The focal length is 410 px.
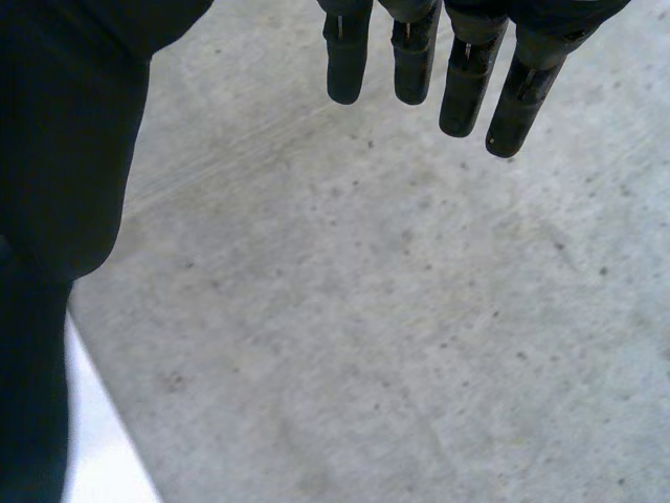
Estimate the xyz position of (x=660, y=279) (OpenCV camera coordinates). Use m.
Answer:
(0.406, 0.039, 0.504)

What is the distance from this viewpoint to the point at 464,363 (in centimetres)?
48.7

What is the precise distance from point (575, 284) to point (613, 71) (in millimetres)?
296

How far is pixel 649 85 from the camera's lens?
546mm

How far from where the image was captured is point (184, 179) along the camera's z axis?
0.516 meters

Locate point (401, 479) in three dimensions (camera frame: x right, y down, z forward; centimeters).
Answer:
(8.0, 26.4, 46.8)

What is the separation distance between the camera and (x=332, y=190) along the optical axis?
51.7cm

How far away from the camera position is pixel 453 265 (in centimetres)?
50.4

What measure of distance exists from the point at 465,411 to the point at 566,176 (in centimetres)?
32.0

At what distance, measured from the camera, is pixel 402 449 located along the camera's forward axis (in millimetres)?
473

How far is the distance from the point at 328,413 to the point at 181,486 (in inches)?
7.24

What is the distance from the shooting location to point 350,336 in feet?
1.611

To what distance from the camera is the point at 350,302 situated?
49.7 centimetres

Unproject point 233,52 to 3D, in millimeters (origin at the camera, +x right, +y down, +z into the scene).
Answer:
(-128, -258, 542)

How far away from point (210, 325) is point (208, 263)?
7.4 cm

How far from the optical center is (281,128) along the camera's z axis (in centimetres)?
52.8

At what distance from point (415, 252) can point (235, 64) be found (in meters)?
0.338

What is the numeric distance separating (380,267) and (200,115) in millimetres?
300
